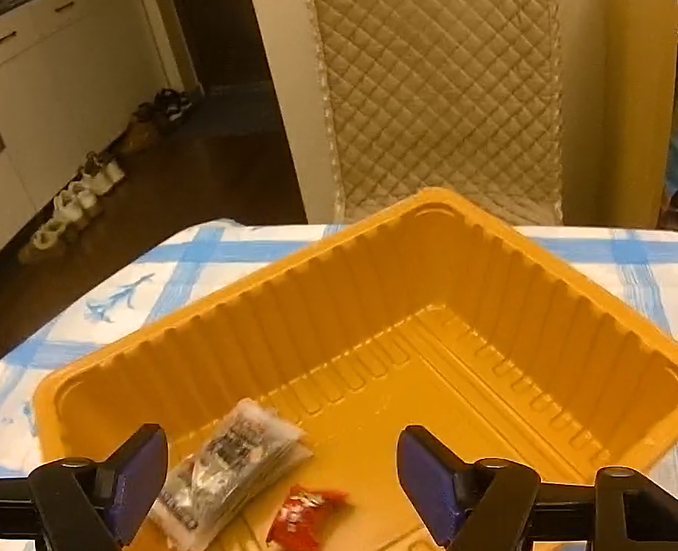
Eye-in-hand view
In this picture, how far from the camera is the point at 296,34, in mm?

1151

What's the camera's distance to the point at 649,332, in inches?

9.2

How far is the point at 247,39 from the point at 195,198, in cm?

115.0

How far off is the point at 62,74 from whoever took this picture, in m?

2.120

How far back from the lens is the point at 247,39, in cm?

278.2

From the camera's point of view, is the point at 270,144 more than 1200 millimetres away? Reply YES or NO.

YES

